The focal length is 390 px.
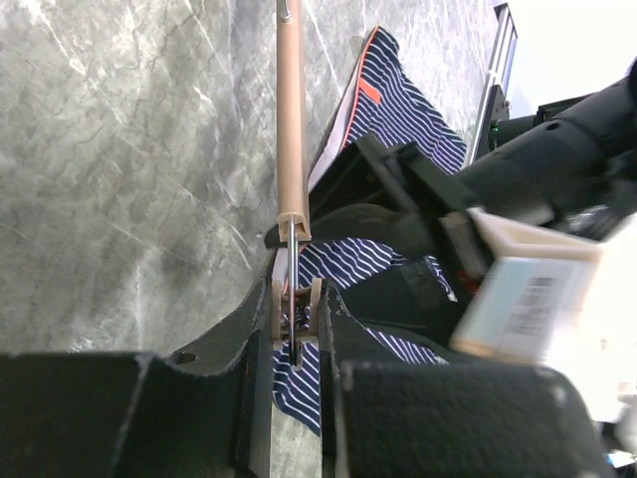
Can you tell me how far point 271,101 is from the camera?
0.261 meters

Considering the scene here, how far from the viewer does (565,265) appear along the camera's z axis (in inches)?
4.36

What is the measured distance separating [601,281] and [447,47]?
46.6cm

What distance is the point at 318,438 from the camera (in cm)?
29.1

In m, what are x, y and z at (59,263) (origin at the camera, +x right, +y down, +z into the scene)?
(-0.111, 0.009, 0.167)

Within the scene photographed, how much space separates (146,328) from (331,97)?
0.218 meters

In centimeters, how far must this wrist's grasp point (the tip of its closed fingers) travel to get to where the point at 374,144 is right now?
8.8

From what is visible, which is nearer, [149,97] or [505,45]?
[149,97]

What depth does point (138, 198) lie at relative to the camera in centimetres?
19.3

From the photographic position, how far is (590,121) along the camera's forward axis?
0.536ft

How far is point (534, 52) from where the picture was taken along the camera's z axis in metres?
0.744

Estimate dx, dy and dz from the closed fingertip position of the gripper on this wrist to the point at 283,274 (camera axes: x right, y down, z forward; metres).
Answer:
(-0.017, 0.005, 0.115)

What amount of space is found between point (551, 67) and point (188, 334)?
860 millimetres

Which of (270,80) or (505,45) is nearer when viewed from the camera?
(270,80)

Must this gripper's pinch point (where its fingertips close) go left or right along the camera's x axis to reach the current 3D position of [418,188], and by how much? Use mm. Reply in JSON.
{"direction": "right", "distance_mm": 53}

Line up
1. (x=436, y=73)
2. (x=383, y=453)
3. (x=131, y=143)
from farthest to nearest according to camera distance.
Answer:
(x=436, y=73) → (x=131, y=143) → (x=383, y=453)

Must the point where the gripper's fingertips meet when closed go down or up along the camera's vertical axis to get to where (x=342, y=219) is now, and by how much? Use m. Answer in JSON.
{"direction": "up", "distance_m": 0.027}

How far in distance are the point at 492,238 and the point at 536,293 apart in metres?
0.030

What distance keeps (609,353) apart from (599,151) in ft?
0.335

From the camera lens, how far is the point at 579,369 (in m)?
0.090

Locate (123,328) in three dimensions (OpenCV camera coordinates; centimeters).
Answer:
(-9.3, 4.2, 18.7)

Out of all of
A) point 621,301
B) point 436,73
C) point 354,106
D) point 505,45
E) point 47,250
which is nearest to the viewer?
point 621,301

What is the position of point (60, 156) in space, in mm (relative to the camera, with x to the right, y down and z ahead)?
(-112, -37, 167)

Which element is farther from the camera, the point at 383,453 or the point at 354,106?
the point at 354,106

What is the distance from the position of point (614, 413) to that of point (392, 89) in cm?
33.4

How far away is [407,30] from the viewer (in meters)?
0.407

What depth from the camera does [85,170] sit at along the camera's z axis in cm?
17.5
